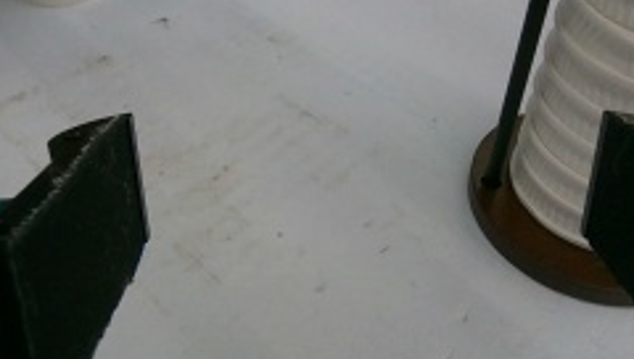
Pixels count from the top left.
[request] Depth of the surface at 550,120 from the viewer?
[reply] 207 mm
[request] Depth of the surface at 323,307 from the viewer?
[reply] 220 mm
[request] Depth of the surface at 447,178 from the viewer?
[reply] 267 mm
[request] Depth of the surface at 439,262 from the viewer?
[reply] 234 mm
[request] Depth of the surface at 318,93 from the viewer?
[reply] 312 mm
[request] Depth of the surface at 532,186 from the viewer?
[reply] 228 mm
